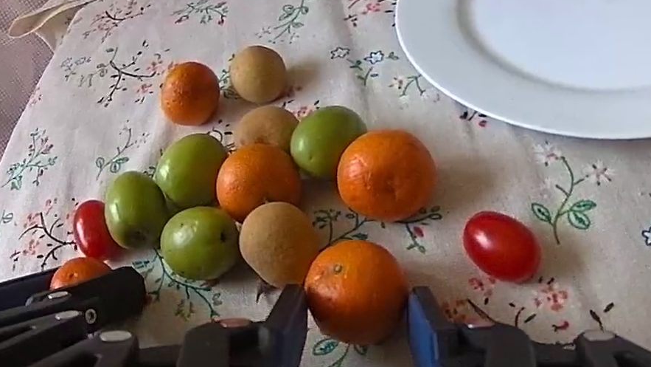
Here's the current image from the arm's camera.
> Where should a robot be, left or right of the tomato at x=498, y=241, to push it away from the side edge of the picture it's nearest?
Right
> In a vertically flipped version of this photo, is the white plate at x=588, y=18 on the right or left?
Right
